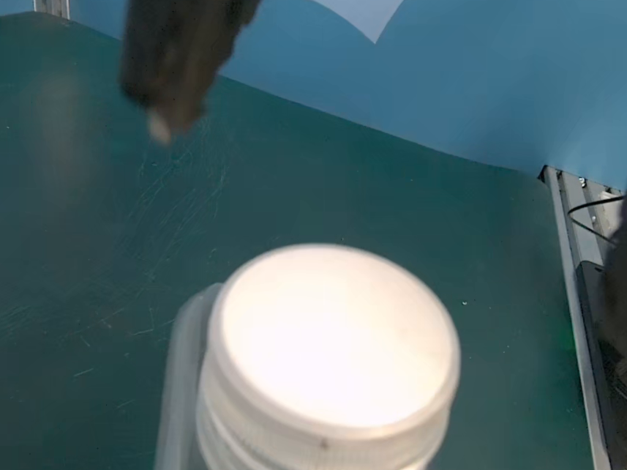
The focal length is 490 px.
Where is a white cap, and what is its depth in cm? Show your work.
Position in the image: (331, 370)
Edges: (202, 371), (448, 411)
Size in pixels = sqrt((448 - 202)**2 + (411 - 371)**2) = 249 px
Real size ~ 3.6 cm
Distance = focal length * real size / size in pixels = 490 * 3.6 / 249 = 7.1 cm
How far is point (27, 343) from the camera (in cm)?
24.8
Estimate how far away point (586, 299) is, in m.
0.371
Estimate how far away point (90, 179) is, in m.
0.366
